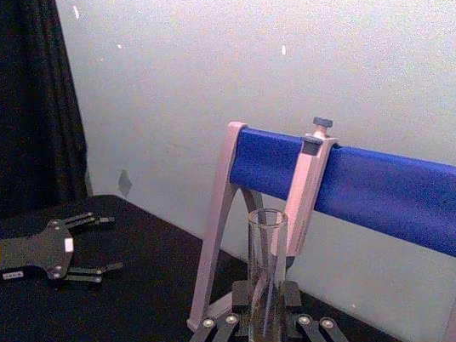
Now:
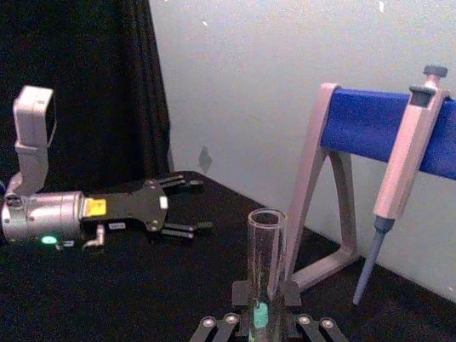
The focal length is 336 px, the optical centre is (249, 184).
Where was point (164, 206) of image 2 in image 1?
[69, 249]
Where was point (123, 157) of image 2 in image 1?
[32, 182]
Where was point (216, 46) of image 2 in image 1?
[132, 70]
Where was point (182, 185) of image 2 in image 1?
[91, 223]
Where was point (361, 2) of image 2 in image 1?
[266, 45]
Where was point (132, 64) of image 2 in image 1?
[41, 82]
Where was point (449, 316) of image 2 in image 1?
[352, 333]
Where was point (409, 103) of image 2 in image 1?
[301, 151]
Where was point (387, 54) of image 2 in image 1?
[291, 94]
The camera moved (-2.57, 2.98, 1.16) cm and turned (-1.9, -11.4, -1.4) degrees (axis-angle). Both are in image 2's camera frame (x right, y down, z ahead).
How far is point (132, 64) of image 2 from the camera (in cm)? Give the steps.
In image 1: (41, 82)
Lens distortion: small
Without the rotation = (41, 82) rotated by (1.9, 11.4, 1.4) degrees = (125, 76)
Shift in y = 76 − 64 = 12 px
Pixels from centre = 76 − 184 = -108 px
Depth = (focal length × move down − pixels from centre × move ahead) / shift = (336 × 2.98 − (-108) × 1.16) / 12 = (1001.28 − (-125.28)) / 12 = 1126.56 / 12 = 93.9 cm
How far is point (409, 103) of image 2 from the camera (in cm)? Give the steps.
In image 1: (301, 151)
Lens distortion: small
Without the rotation = (301, 151) rotated by (1.9, 11.4, 1.4) degrees = (374, 140)
Shift in y = 140 − 103 = 37 px
Pixels from centre = 140 − 184 = -44 px
Depth = (focal length × move down − pixels from centre × move ahead) / shift = (336 × 2.98 − (-44) × 1.16) / 37 = (1001.28 − (-51.04)) / 37 = 1052.32 / 37 = 28.4 cm
